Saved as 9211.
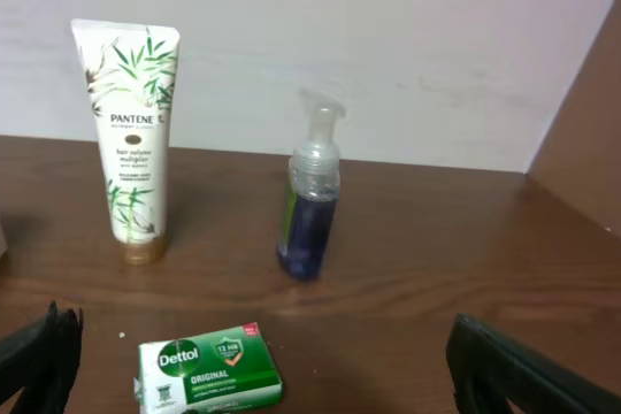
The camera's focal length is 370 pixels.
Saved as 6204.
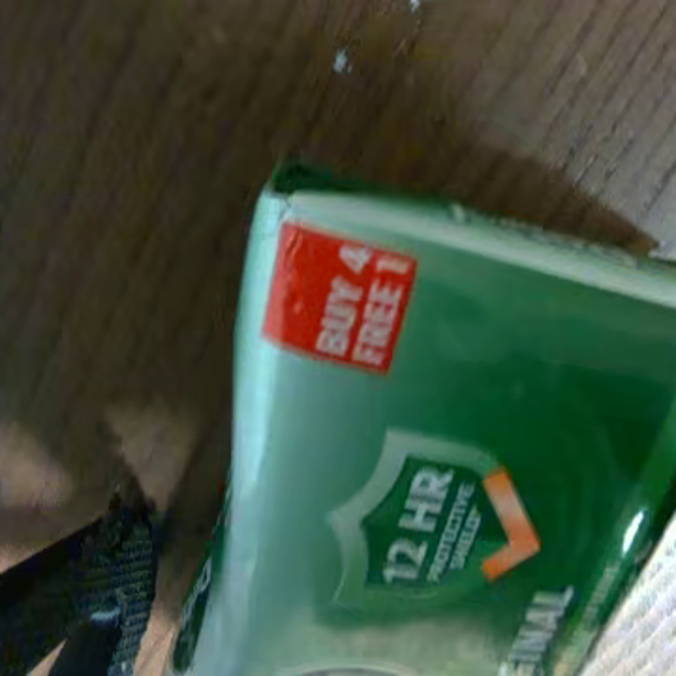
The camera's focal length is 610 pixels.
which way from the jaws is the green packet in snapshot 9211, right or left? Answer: left
